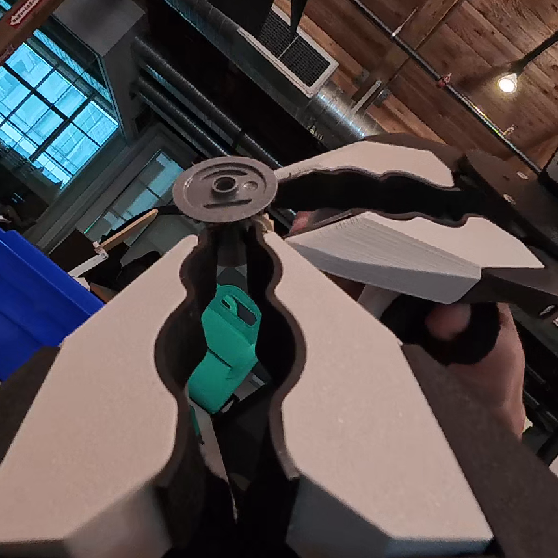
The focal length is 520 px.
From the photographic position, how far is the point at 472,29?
3516 mm

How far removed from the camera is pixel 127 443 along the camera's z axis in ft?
0.24

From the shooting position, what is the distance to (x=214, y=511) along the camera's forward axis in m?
0.34

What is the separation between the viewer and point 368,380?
0.294 ft

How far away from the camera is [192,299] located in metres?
0.11

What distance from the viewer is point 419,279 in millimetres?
161

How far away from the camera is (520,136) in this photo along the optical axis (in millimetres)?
4034
